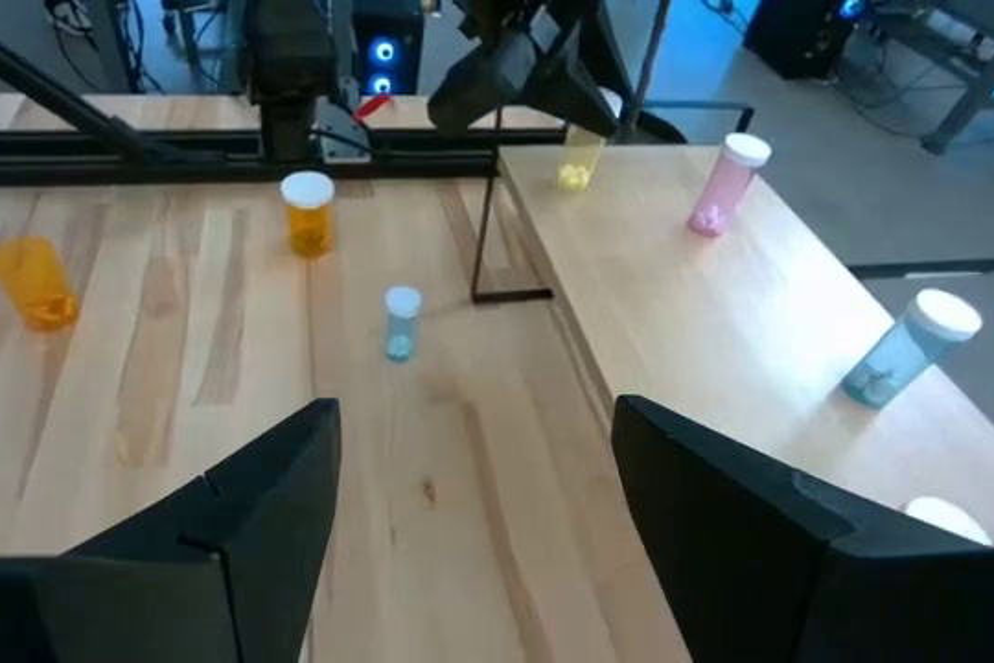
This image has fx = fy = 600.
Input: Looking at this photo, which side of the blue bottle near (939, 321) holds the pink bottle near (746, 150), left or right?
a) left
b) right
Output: a
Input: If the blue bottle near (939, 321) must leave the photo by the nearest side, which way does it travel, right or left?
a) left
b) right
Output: b
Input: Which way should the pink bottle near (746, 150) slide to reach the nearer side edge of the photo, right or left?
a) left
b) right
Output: b
